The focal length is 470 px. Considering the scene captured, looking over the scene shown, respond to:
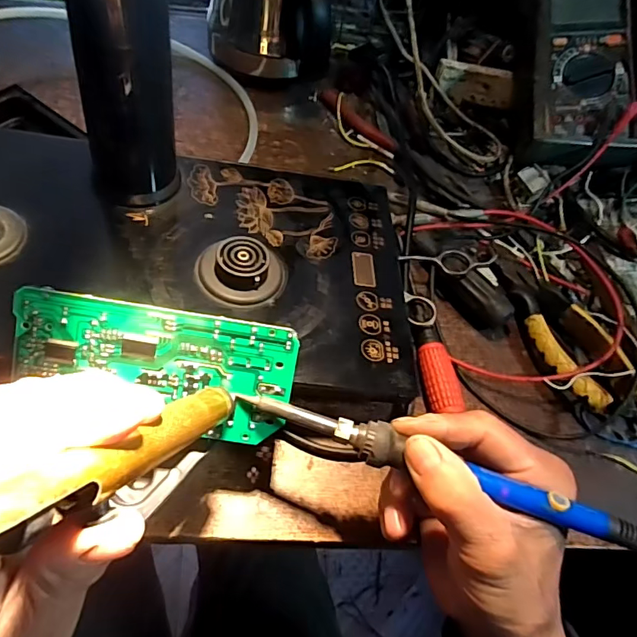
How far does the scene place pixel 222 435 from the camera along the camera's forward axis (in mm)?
260

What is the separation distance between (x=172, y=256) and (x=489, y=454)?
0.742ft

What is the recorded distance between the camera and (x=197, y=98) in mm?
500

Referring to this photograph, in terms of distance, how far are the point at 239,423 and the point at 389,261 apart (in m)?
0.173

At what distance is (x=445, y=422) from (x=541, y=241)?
0.839 feet

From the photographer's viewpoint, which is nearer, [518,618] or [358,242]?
[518,618]

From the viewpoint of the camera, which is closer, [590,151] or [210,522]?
[210,522]

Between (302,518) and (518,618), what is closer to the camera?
(518,618)

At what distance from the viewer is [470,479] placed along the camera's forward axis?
0.222 metres

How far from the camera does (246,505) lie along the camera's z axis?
28.7 cm

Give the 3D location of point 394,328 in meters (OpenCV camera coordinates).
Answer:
(0.050, 0.007, 0.324)

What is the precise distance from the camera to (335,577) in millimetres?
995

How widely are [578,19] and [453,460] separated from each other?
45.2 cm

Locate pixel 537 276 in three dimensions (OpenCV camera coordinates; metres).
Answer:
(0.186, -0.035, 0.423)

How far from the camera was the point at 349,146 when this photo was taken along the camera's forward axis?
483 millimetres

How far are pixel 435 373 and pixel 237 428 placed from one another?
0.148 m

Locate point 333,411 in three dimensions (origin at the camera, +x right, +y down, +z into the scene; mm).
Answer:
(9, 66, 332)

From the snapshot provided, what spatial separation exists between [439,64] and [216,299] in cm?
38.9

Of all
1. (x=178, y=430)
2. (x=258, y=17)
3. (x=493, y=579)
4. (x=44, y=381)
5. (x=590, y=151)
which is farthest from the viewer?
(x=258, y=17)

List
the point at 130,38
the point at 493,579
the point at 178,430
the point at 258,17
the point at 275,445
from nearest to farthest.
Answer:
1. the point at 178,430
2. the point at 493,579
3. the point at 130,38
4. the point at 275,445
5. the point at 258,17

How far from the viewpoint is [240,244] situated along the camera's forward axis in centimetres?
31.3

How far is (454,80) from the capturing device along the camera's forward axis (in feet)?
1.725

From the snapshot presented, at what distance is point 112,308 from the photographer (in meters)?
0.244
